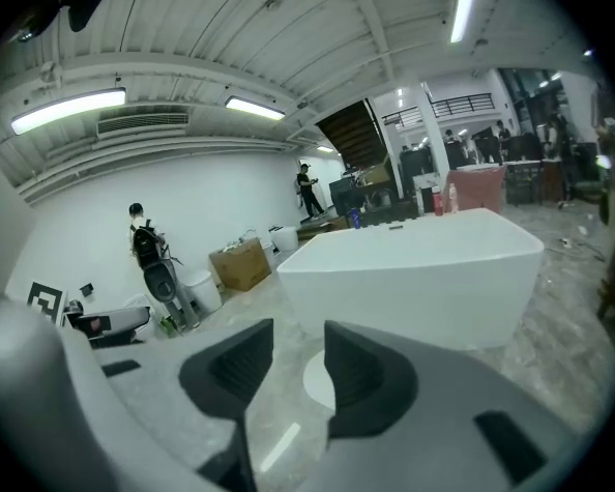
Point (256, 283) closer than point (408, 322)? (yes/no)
no
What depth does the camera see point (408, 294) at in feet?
I'd estimate 2.0 feet.
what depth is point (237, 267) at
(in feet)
6.6 feet, roughly.
